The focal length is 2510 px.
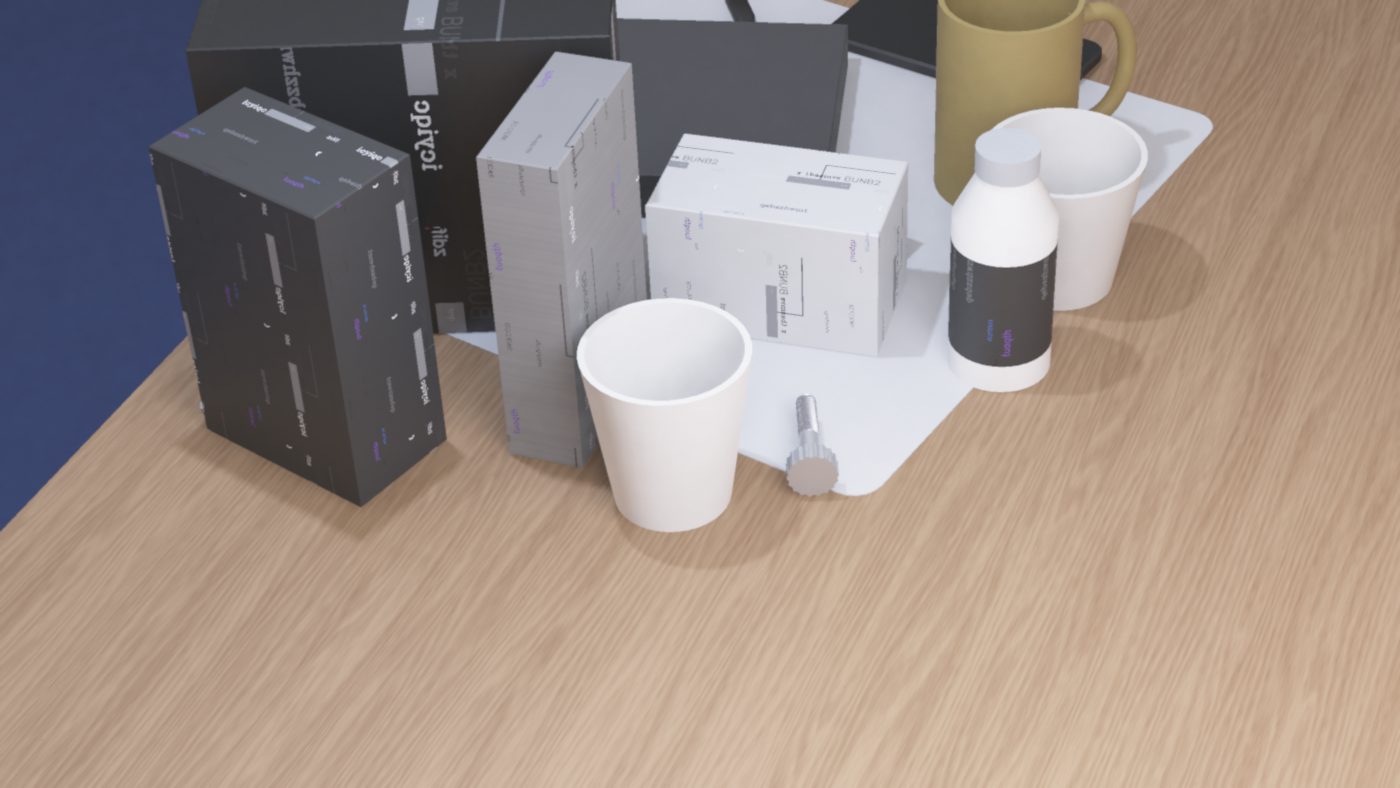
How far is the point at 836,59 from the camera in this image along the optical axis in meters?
1.400

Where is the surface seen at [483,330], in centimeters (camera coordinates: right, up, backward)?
(-10.9, 3.2, -126.1)

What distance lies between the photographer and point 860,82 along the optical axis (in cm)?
143.4

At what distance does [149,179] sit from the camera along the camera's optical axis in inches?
113.92

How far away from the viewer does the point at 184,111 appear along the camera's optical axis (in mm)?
3007

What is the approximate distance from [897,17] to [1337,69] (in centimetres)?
25.3

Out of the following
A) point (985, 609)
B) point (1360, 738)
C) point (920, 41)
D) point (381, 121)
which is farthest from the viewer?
point (920, 41)

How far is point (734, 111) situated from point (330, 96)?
0.268m

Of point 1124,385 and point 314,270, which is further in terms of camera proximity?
point 1124,385

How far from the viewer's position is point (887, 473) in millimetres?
1165

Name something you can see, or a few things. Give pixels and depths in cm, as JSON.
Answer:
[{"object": "bolt", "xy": [811, 456], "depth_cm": 114.0}]

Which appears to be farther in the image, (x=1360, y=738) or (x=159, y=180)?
(x=159, y=180)

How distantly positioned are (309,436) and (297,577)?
6.9 cm

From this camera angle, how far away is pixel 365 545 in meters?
1.141

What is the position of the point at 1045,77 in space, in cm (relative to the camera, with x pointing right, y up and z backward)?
(17.5, 16.0, -127.2)

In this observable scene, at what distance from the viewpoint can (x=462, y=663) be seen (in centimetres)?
107.9

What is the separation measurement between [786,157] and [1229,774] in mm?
394

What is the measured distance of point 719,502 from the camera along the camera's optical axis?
114.1 cm
